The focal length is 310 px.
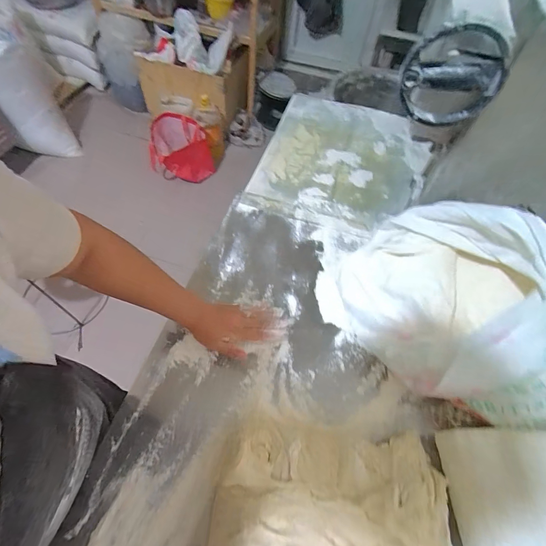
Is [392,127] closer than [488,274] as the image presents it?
No

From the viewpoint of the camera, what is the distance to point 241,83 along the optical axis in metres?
2.04

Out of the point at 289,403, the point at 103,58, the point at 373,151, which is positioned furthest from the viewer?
the point at 103,58

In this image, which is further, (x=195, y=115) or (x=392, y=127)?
(x=195, y=115)

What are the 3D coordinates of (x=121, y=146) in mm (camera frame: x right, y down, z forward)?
(-1173, -982, 2402)

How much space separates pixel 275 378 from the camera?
1.723 ft

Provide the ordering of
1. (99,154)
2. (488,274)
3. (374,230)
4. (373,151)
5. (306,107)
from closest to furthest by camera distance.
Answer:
(488,274) < (374,230) < (373,151) < (306,107) < (99,154)

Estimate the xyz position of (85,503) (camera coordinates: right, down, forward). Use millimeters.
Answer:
(-256, 316, 424)

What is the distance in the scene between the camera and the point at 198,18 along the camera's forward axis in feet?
6.26

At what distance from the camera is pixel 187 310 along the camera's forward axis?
469 mm

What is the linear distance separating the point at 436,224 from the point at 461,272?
0.11 metres

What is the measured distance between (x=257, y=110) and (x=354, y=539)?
8.283 ft

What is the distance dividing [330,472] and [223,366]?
0.23 meters

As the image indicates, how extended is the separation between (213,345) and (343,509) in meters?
0.27

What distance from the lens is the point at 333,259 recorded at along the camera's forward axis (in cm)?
66.5

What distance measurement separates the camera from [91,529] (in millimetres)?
406

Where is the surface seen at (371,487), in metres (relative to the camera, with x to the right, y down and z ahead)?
(0.122, 0.266, 0.385)

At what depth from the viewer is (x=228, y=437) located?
47.0 cm

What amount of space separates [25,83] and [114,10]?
31.78 inches

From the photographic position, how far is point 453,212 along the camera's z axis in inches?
20.29

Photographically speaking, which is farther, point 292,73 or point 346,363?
point 292,73

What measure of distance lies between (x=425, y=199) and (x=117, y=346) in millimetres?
1384

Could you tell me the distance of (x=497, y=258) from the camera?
19.78 inches
